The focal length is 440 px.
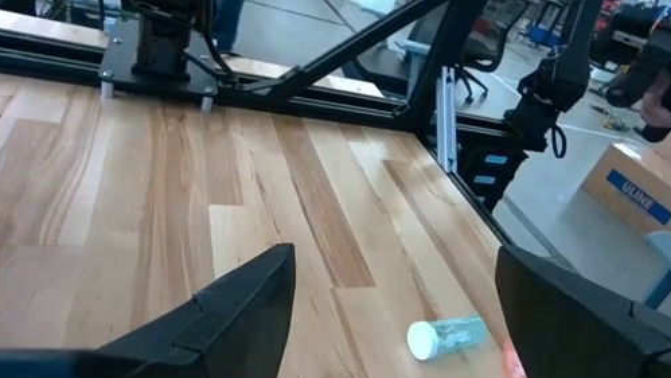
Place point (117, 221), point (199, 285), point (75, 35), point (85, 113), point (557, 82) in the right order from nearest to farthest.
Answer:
1. point (199, 285)
2. point (117, 221)
3. point (85, 113)
4. point (75, 35)
5. point (557, 82)

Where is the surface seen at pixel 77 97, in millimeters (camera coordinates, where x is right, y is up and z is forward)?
(-280, 100, 491)

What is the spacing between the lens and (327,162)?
0.533m

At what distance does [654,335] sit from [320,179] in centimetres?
43.8

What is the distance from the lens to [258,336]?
0.078 m

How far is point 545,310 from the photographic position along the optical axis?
0.268 feet

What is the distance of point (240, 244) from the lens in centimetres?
37.3

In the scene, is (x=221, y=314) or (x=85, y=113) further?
(x=85, y=113)

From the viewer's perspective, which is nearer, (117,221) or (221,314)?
(221,314)

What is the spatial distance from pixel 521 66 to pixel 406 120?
4449mm

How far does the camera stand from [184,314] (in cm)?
7.0

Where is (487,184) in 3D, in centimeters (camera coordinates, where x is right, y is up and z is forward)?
(27.8, 0.7, 78.1)

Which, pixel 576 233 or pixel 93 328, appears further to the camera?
pixel 576 233

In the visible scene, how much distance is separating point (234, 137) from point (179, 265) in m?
0.214

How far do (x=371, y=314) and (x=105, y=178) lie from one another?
25.9 centimetres

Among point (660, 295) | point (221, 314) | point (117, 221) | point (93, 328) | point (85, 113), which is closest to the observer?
point (221, 314)

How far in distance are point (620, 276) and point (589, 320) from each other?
9.062ft

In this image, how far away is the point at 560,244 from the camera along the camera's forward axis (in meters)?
2.415

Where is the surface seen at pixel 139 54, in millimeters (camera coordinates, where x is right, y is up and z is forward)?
(-230, 158, 525)

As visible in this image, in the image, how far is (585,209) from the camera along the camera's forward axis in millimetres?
2934

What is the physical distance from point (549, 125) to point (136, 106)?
0.661 m

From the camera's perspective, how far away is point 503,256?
0.335ft

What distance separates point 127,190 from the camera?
15.34 inches
